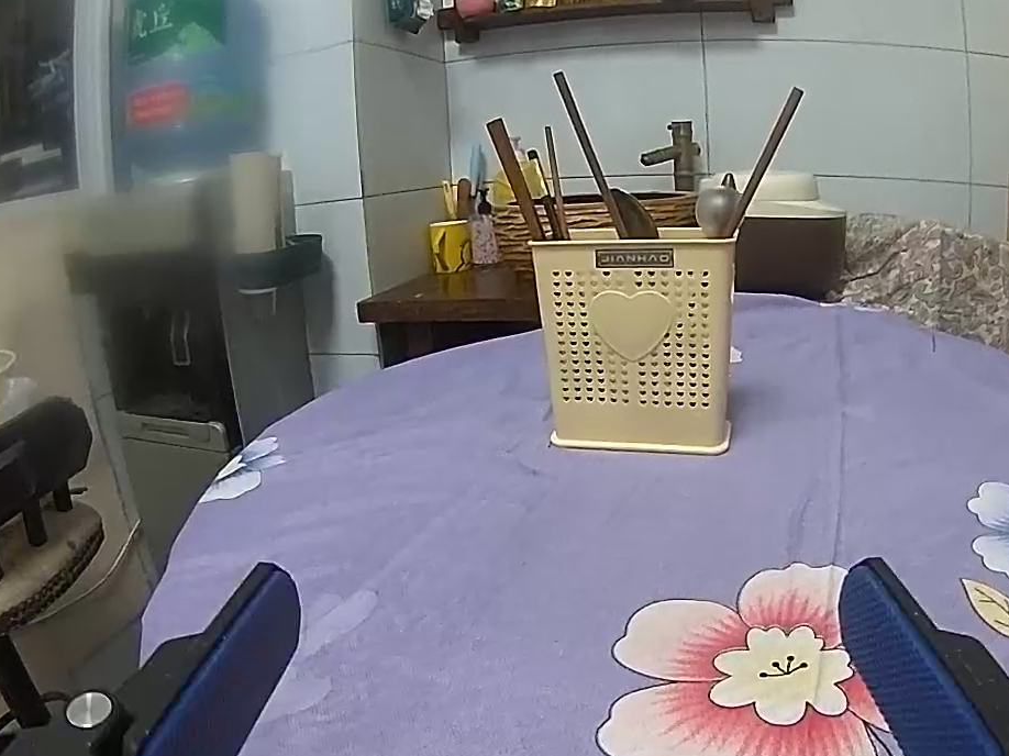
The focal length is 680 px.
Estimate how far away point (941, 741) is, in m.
0.072
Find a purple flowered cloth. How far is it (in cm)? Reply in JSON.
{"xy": [678, 545], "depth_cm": 37.0}
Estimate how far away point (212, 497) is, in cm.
44.5
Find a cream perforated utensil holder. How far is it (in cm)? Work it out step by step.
Location: (636, 345)
Opposite edges: (545, 341), (729, 341)
Apparent size = 729 − 545 = 184 px
True size ≈ 13.0 cm
Depth = focal length × true size / apparent size = 680 × 13.0 / 184 = 48.0 cm
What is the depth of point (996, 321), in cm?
89.9
